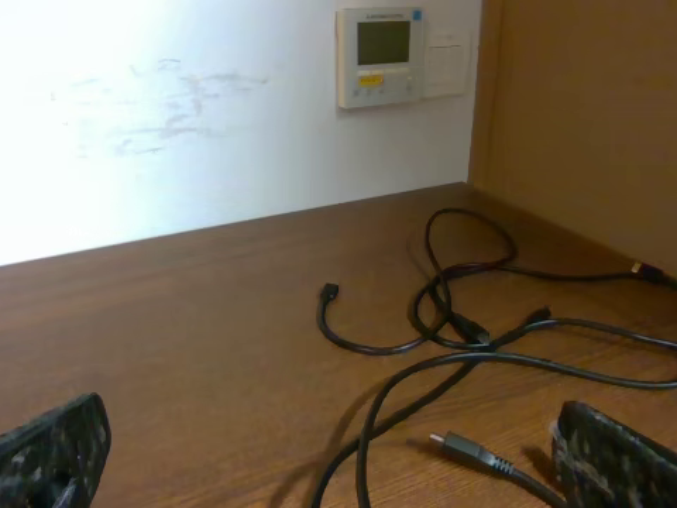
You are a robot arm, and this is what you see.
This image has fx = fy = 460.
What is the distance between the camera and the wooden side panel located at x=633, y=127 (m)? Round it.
The wooden side panel located at x=633, y=127 lies at roughly 0.51 metres from the camera.

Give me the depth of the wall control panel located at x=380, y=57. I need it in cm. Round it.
Along the camera's viewing axis, the wall control panel located at x=380, y=57 is 62 centimetres out.

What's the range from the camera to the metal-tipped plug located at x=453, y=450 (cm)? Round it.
The camera sees the metal-tipped plug located at x=453, y=450 at a depth of 30 centimetres.

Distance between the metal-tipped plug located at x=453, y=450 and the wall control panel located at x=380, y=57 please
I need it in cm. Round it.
The metal-tipped plug located at x=453, y=450 and the wall control panel located at x=380, y=57 sit about 51 centimetres from each other.

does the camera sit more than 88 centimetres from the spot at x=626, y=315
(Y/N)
N

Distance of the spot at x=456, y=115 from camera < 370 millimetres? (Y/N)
N

